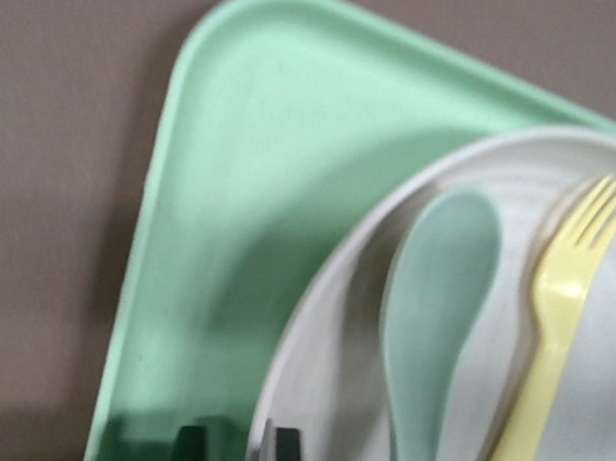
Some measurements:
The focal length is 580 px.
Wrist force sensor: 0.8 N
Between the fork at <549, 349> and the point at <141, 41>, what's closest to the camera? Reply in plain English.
The point at <141, 41> is closer.
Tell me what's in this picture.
A pale plate holding a spoon and a yellow fork sits on a light green tray.
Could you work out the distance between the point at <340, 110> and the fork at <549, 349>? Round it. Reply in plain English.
Estimated: 11 cm.
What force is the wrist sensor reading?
The wrist sensor is reading 0.8 N.
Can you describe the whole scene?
A mint green tray with rounded corners lies on a plain brown surface. On it is a whitish plate, partly out of view, with a pale blue-green spoon and a yellow fork lying side by side. The dark tips of what may be the gripper show at the bottom edge.
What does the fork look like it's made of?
The fork looks like it's made of plastic.
